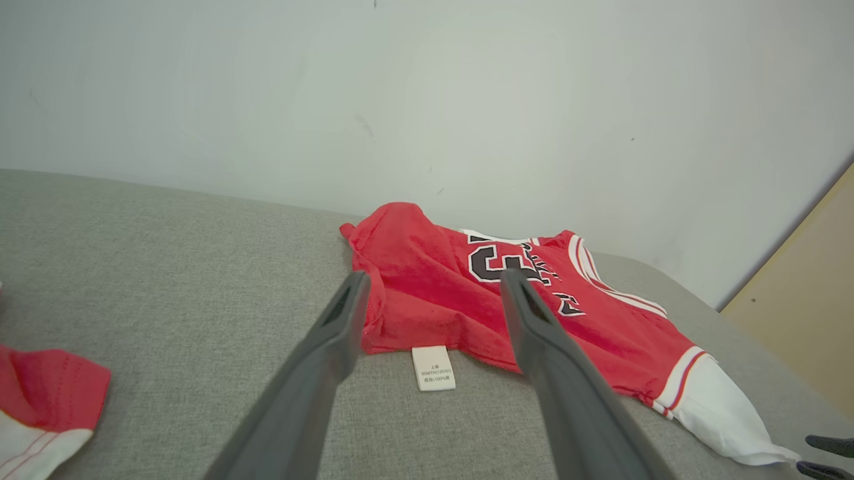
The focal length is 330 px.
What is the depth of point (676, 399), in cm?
25.0
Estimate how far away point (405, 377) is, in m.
0.206
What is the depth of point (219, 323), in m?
0.199
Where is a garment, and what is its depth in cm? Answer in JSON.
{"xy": [434, 265], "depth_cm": 27.1}
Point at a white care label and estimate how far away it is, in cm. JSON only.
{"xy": [434, 372], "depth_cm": 21.4}
